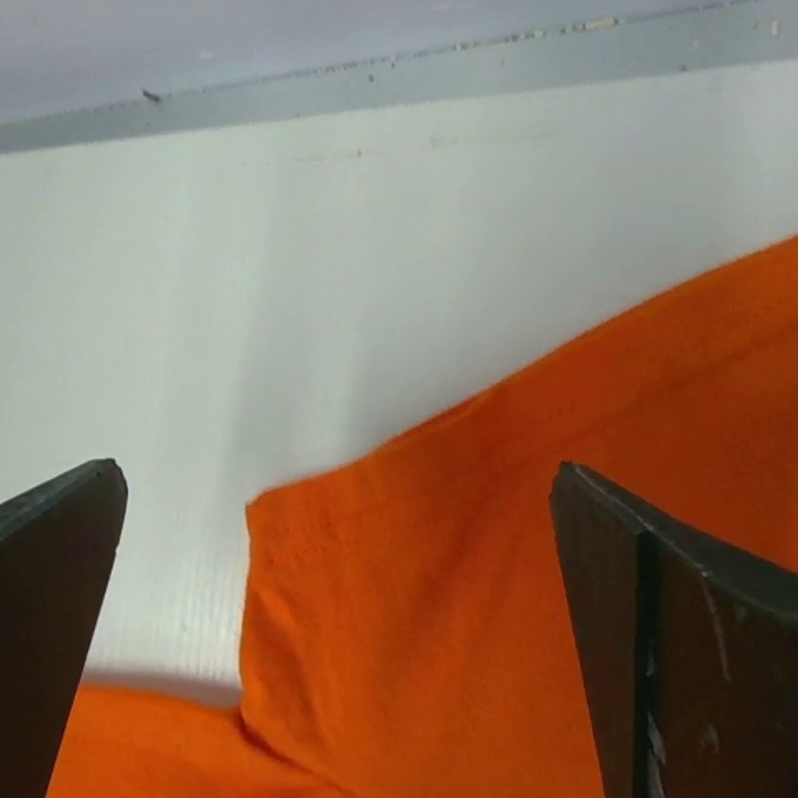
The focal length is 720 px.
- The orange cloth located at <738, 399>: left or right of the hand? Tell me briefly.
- Relative to my fingers, the orange cloth located at <738, 399> is on my right.
